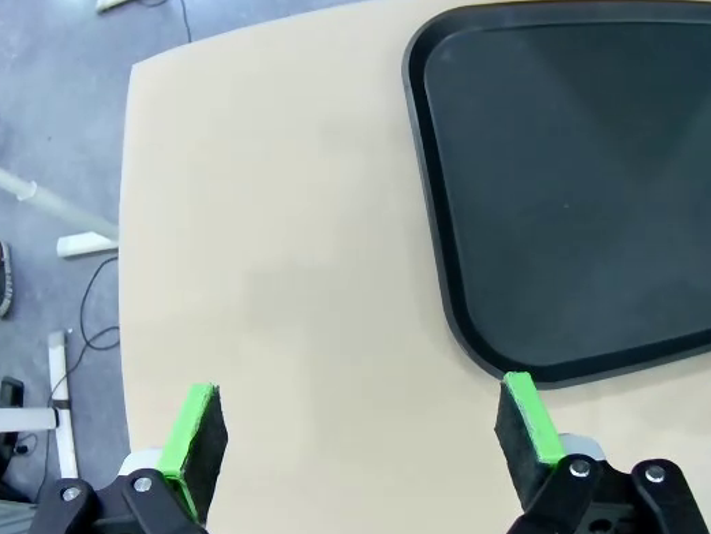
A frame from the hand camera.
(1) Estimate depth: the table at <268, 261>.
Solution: about 322 mm
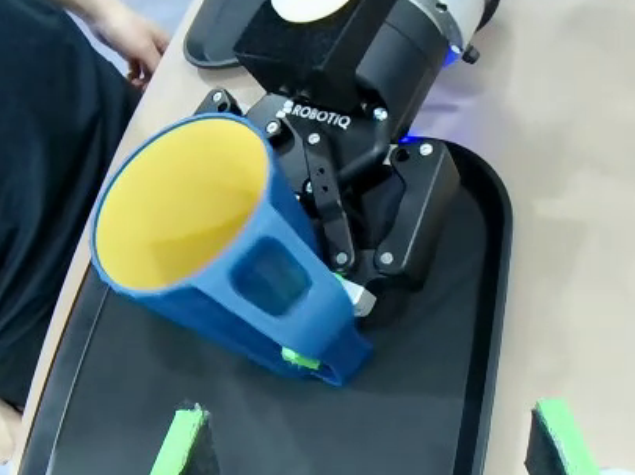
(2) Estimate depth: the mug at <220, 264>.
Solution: about 182 mm
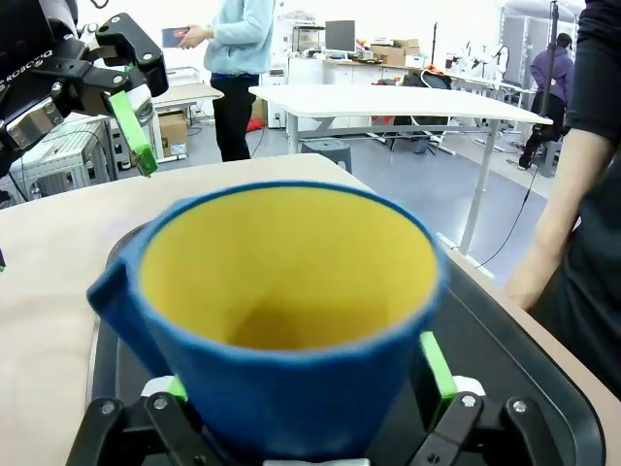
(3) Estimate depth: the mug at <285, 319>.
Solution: about 131 mm
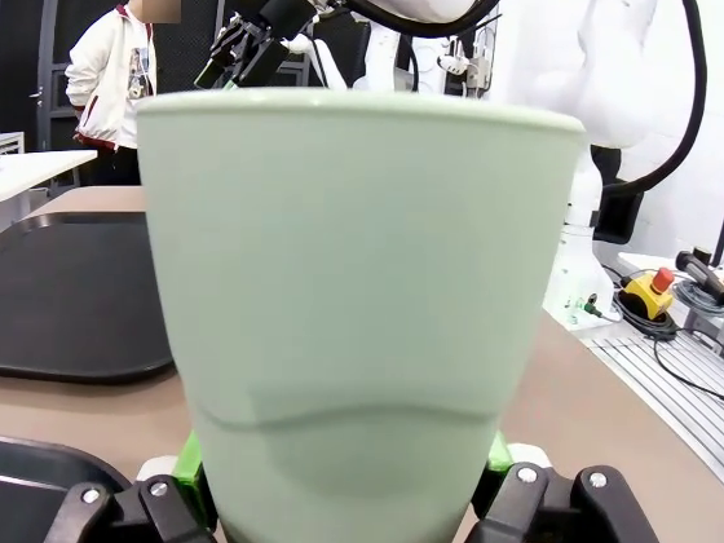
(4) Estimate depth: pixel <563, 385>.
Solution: about 298 mm
